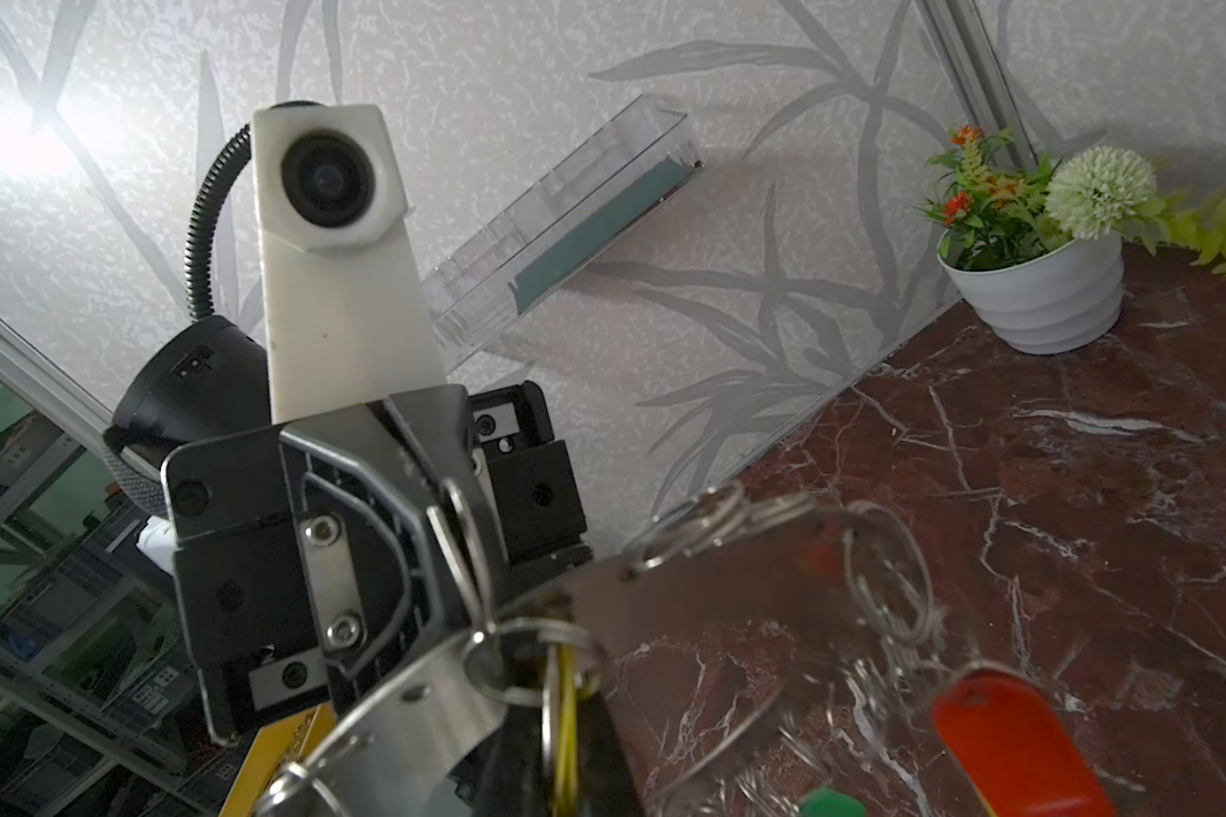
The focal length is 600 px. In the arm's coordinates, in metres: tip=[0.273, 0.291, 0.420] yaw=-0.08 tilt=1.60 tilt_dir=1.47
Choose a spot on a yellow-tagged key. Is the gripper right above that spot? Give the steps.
Yellow-tagged key: at (562, 763)
Where the gripper would land: (542, 713)
Offset right in the image ≈ 0.010 m
Offset up in the image ≈ -0.017 m
Image right, in the arm's axes = (cos(yaw), sin(yaw)) = (cos(-0.08), sin(-0.08)) = (0.997, -0.080)
Image up, in the arm's axes = (-sin(yaw), cos(yaw)) = (0.080, 0.997)
Move = offset right × image right + offset up × image up = 0.010 × (0.997, -0.080) + (-0.017) × (0.080, 0.997) = (0.009, -0.018) m
Target = tip + move = (0.273, 0.291) + (0.009, -0.018) = (0.282, 0.273) m
Distance to move = √(0.009² + (-0.018)²) = 0.02012 m
Lined up (within 0.02 m)? 0.02012 ≥ 0.02, so no
